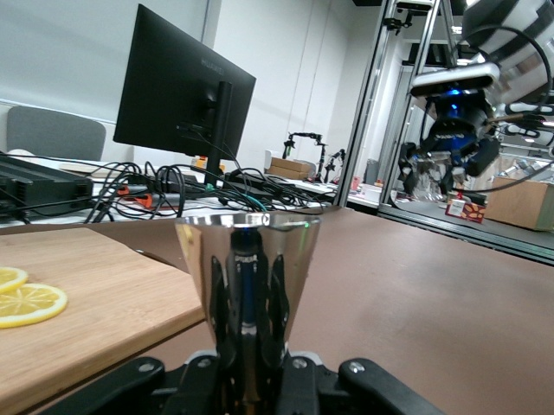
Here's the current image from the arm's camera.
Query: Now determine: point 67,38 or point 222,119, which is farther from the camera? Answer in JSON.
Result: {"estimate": "point 67,38"}
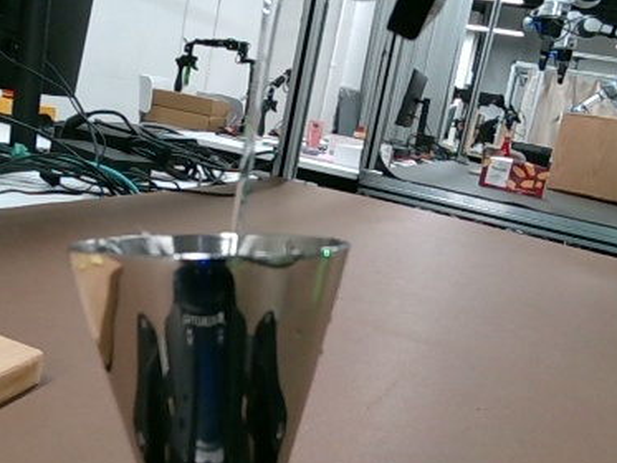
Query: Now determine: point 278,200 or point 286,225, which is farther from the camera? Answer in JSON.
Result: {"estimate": "point 278,200"}
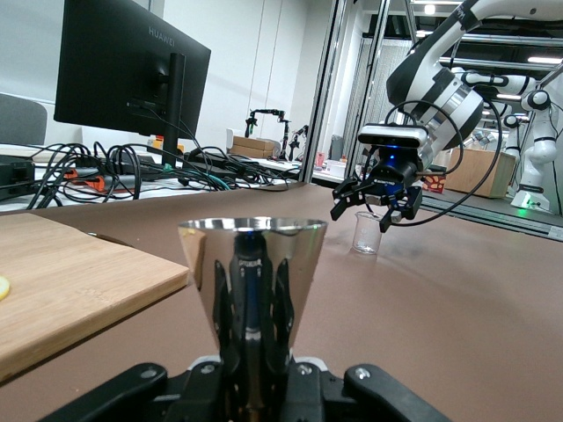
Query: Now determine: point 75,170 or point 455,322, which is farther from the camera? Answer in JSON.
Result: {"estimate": "point 75,170"}
